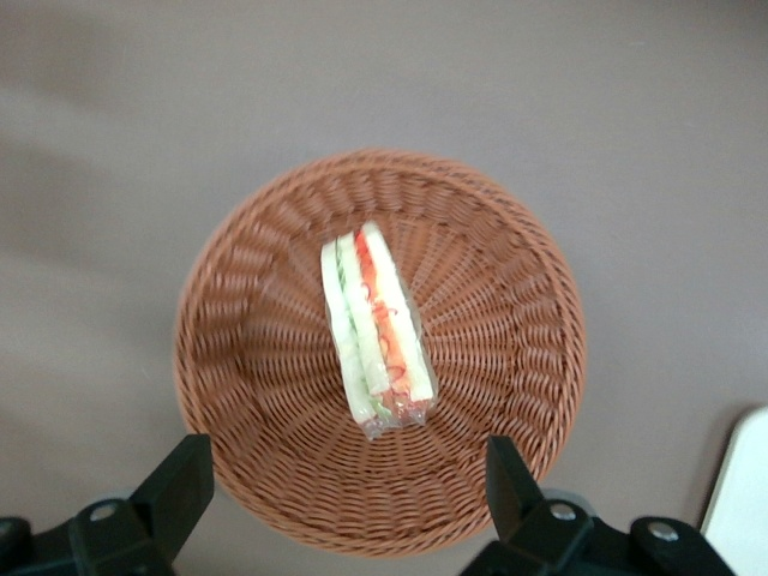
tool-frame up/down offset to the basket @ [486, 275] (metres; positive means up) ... 0.032
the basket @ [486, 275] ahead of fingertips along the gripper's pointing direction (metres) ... 0.217
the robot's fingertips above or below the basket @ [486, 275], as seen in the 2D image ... below
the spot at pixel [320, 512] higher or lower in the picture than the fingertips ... lower
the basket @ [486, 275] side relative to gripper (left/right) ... right
